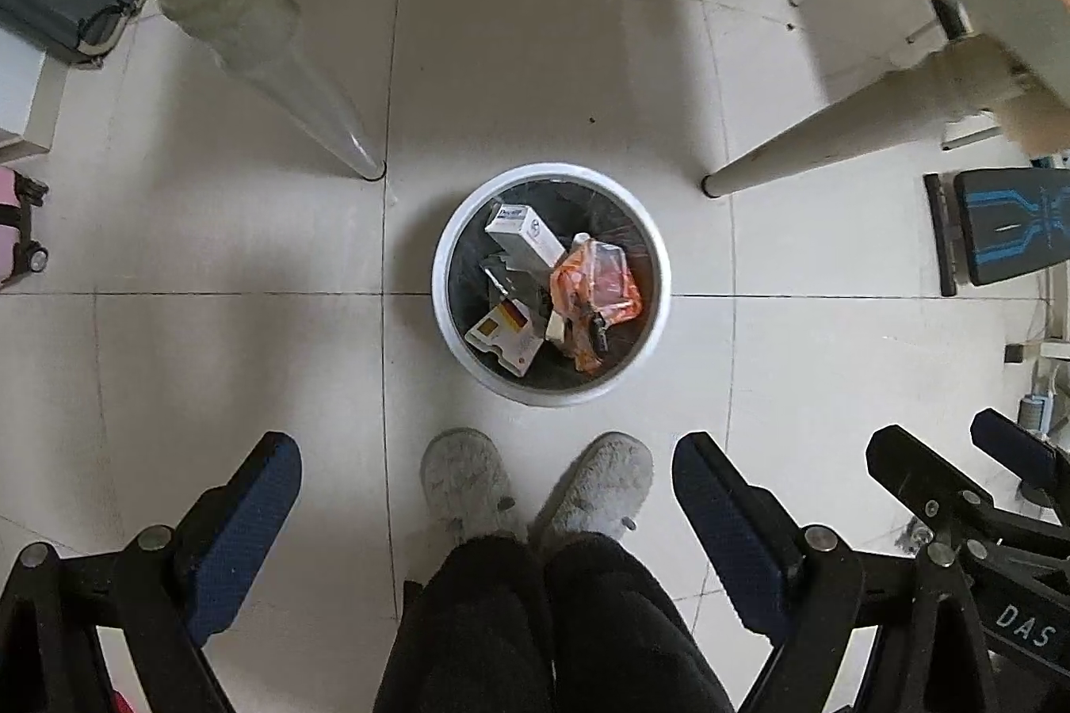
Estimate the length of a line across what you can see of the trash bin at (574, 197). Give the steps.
Real size ~ 24.4 cm
Opposite edges: (459, 361), (641, 205)
Size in pixels = sqrt((641 - 459)**2 + (361 - 205)**2) = 240 px
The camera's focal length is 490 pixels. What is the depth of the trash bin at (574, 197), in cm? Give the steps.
Depth = focal length * real size / size in pixels = 490 * 24.4 / 240 = 49.8 cm
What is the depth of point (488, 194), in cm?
47.6
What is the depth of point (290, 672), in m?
0.71
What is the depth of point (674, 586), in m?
0.75
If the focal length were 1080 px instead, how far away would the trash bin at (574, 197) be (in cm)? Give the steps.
Depth = focal length * real size / size in pixels = 1080 * 24.4 / 240 = 109.8 cm
